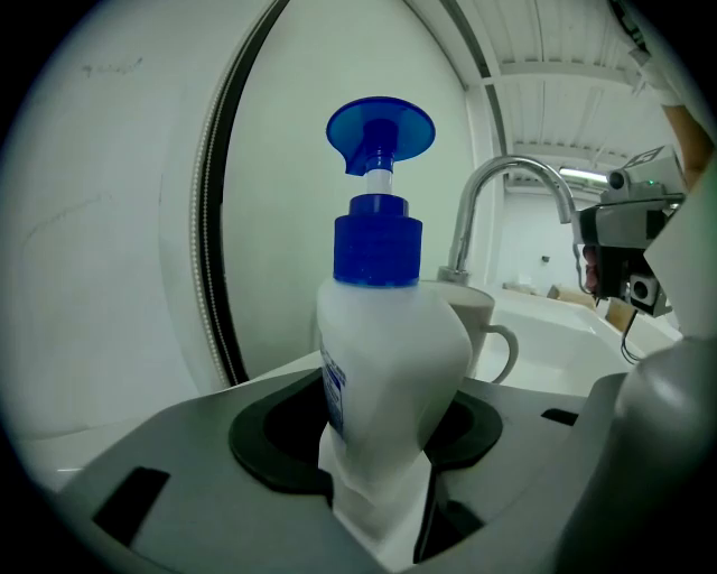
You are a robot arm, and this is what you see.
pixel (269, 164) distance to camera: 18 cm
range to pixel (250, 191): 17 cm
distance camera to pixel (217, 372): 17 cm
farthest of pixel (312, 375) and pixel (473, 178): Pixel (473, 178)
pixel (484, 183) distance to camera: 16 cm
